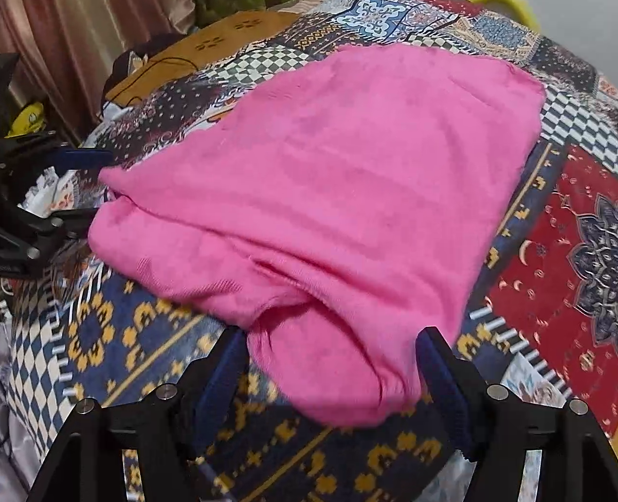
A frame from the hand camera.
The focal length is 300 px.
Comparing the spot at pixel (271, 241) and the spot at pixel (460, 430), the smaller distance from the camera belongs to the spot at pixel (460, 430).
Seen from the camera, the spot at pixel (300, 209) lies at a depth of 14.5 cm.
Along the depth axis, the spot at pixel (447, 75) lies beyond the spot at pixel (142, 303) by 8.4 cm.
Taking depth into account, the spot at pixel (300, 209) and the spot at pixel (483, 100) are 17.7 cm apart.
